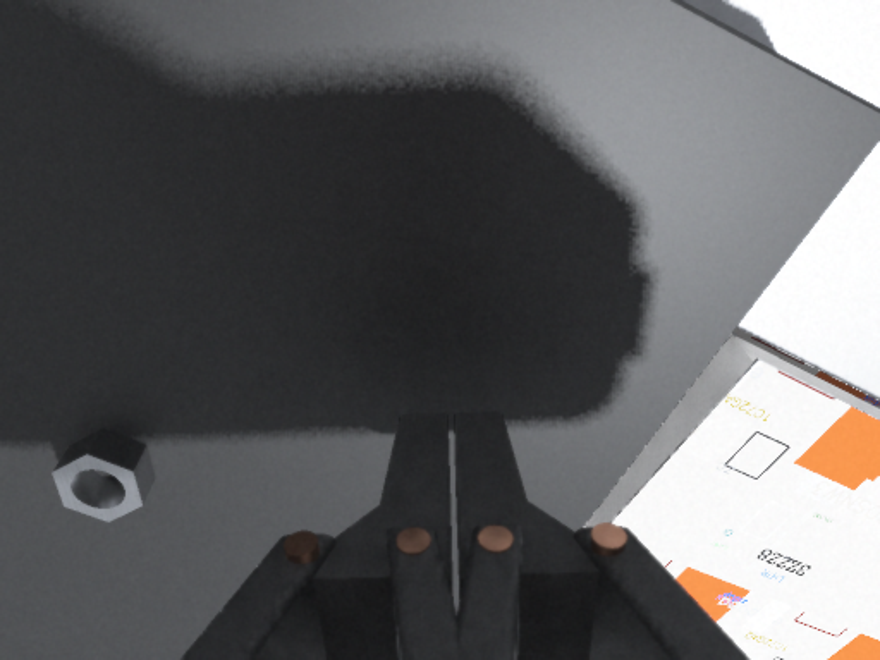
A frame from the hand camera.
The forward offset of the book from the gripper's fingertips along the approach axis is 4.6 cm.
Looking down the gripper's axis, the fingertips are behind the box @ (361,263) by 1.6 cm.
Relative to the jaws and in their own frame, the nut is 7.5 cm to the left, 1.8 cm down and 1.3 cm forward.
The lateral shift required before the jaws line up with the box is 1.6 cm to the left.
